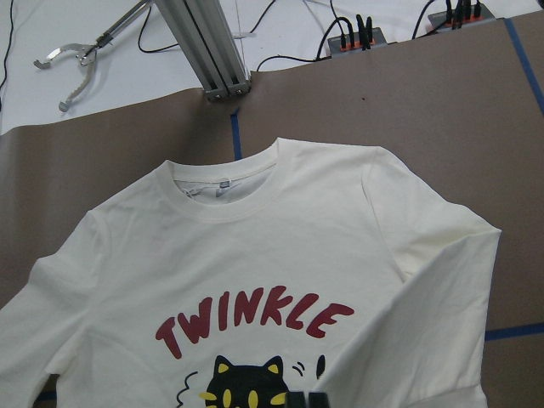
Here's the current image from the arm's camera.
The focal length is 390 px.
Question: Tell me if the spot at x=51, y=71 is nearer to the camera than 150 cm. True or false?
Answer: True.

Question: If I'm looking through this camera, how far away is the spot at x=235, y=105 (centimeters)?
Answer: Its depth is about 57.7 cm.

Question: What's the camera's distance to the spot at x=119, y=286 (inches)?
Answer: Approximately 20.3 in.

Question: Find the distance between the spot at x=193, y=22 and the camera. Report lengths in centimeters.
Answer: Depth: 45.3 cm.

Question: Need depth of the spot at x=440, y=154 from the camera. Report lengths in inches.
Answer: Around 19.6 in.

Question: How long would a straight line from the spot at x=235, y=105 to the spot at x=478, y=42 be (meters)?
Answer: That's roughly 0.347 m.

